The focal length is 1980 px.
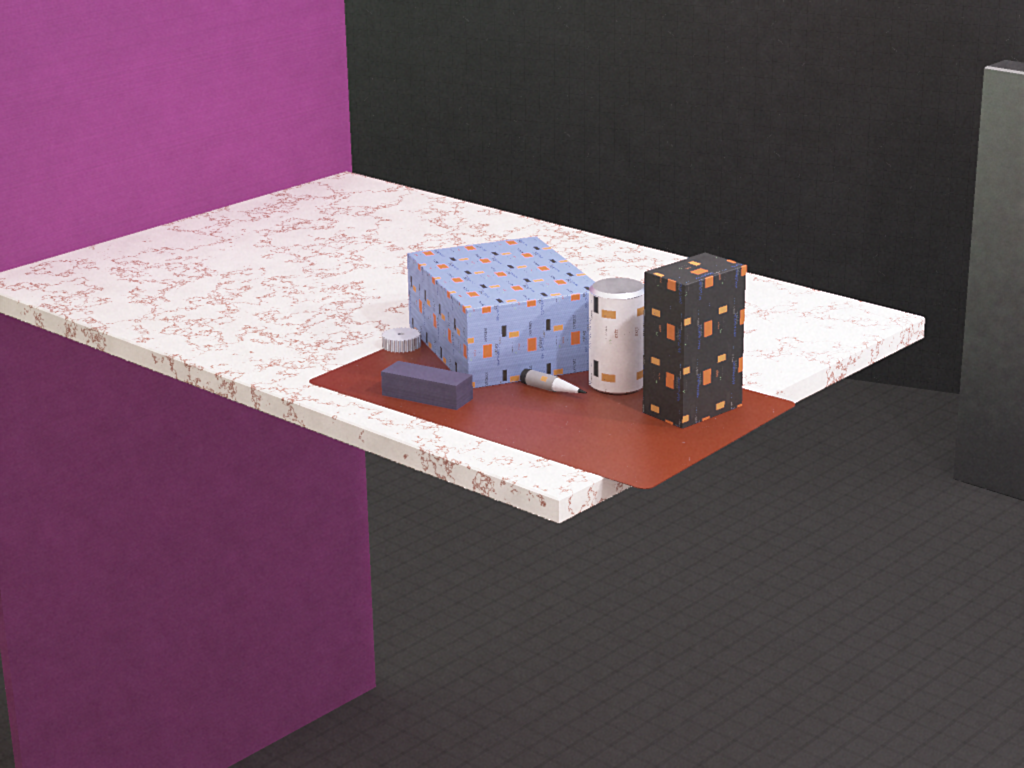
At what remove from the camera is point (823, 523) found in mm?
4075

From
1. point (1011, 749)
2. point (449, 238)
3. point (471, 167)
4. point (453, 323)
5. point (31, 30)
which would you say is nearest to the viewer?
point (453, 323)

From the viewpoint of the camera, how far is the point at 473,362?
2263 mm

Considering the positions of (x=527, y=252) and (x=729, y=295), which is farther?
(x=527, y=252)

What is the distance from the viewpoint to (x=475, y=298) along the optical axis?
227.0cm

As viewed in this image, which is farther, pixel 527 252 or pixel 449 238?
pixel 449 238

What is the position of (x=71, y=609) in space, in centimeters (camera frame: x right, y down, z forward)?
(-65.3, 33.4, 293.1)

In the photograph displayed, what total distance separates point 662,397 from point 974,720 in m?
1.458

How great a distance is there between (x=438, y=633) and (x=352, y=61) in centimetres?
190.3

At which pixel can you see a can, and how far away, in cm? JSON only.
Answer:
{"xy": [616, 335], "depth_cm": 221.8}

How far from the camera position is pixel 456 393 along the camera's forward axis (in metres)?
2.209

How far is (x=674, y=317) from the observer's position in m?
2.120

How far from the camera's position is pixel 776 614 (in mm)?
3719

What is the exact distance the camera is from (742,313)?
2.170 metres

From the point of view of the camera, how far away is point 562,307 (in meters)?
2.279

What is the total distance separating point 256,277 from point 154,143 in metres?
0.318

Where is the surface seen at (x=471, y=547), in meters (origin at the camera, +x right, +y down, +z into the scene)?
(-0.082, 0.330, 3.997)

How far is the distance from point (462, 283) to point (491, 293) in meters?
0.050
